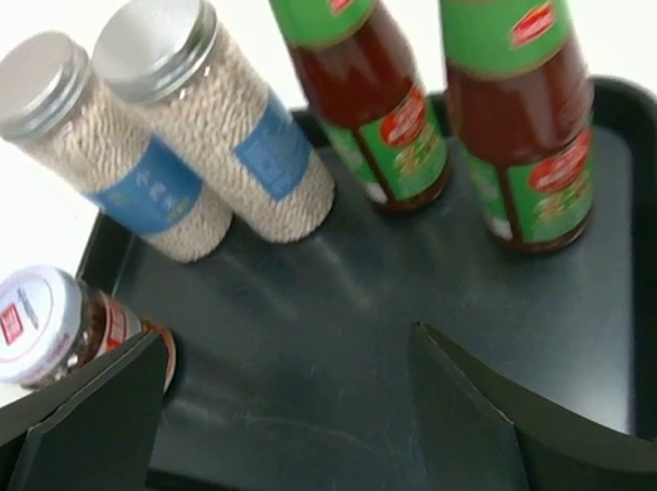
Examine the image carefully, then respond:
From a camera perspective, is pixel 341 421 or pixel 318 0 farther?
pixel 341 421

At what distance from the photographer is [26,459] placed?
2.95 inches

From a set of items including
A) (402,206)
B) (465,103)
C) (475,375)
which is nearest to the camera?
(475,375)

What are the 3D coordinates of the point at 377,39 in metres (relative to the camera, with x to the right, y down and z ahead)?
(0.020, -0.083, 0.239)

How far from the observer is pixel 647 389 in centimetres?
24.4

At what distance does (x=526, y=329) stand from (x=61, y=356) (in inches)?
8.70

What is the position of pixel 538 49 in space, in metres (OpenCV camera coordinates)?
(0.065, -0.061, 0.187)

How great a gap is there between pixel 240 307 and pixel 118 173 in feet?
0.34

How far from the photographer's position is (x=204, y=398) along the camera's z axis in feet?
1.08

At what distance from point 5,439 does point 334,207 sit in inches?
11.33

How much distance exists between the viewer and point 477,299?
29.7 cm

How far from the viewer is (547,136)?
0.22 m

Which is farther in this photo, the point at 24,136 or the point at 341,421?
the point at 341,421

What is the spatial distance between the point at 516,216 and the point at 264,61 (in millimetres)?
254

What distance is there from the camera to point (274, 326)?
1.095ft

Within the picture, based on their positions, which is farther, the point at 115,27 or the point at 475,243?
the point at 475,243

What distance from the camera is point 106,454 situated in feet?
0.34

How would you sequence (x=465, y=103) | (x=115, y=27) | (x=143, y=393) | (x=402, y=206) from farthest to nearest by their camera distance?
(x=402, y=206) → (x=115, y=27) → (x=465, y=103) → (x=143, y=393)

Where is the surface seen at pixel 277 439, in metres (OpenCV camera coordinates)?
(-0.026, 0.102, 0.302)

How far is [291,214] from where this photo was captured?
13.08 inches

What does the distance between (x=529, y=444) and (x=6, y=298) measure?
0.28 m

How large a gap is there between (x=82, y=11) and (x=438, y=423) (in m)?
0.61

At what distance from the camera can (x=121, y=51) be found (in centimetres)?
24.8
